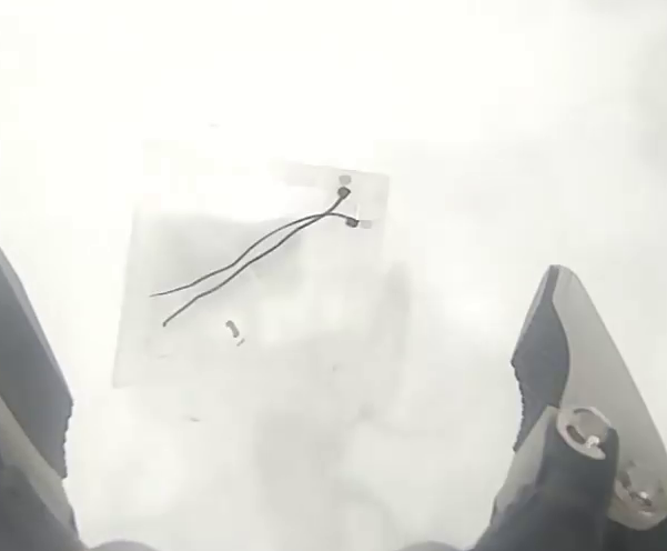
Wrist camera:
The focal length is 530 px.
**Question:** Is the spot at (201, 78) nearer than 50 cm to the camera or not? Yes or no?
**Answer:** Yes

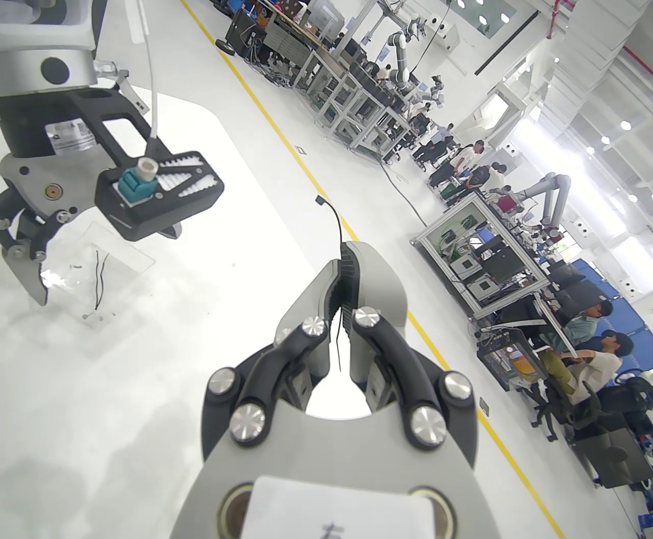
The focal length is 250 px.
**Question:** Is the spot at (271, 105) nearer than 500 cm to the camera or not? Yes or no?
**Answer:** Yes

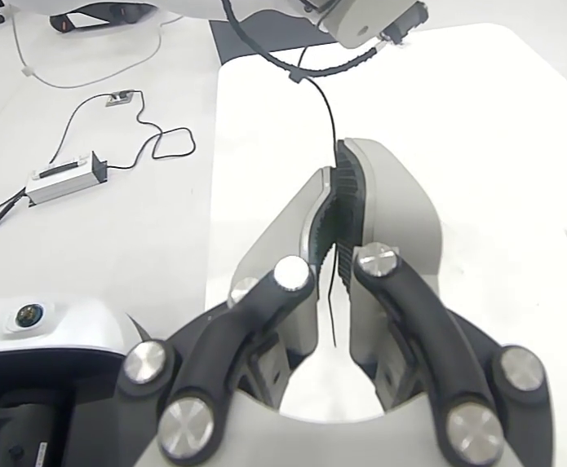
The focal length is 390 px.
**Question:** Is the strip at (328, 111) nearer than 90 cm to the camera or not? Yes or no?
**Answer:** Yes

